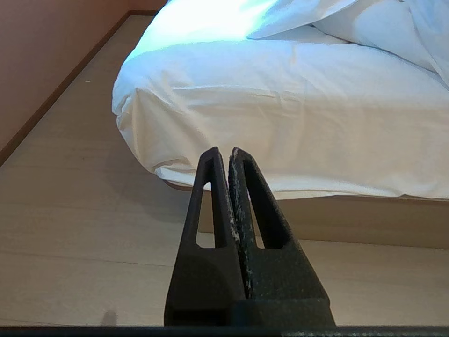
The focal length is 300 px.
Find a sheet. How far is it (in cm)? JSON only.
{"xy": [351, 123], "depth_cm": 60.6}
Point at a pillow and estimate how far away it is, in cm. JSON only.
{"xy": [289, 14], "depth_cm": 66.6}
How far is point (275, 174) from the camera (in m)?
0.707
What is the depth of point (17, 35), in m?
1.313
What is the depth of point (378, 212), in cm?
83.0
